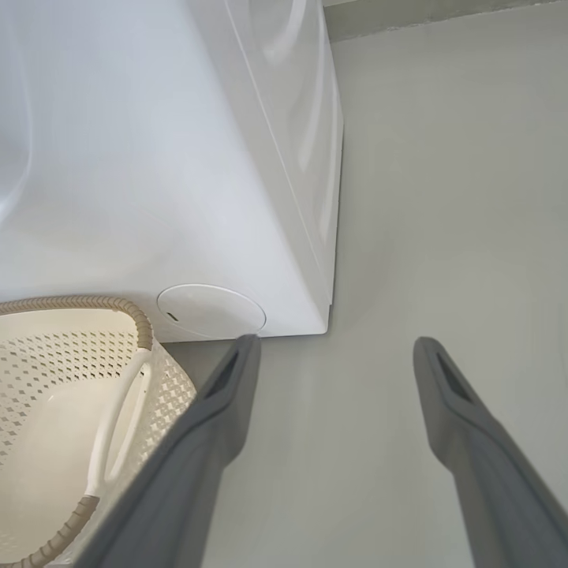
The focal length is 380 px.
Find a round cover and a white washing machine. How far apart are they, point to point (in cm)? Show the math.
Round cover: at (212, 311), depth: about 37.3 cm
White washing machine: at (134, 158), depth: about 22.8 cm
Offset across the image: about 10.2 cm
Depth offset = 37.3 - 22.8 = 14.5 cm
Total distance = sqrt(offset across the image^2 + depth offset^2) = sqrt(10.2^2 + 14.5^2) = 17.7 cm
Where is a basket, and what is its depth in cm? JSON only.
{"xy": [134, 316], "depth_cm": 31.9}
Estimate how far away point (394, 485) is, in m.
0.325
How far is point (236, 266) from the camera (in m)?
0.311
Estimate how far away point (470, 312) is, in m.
0.398
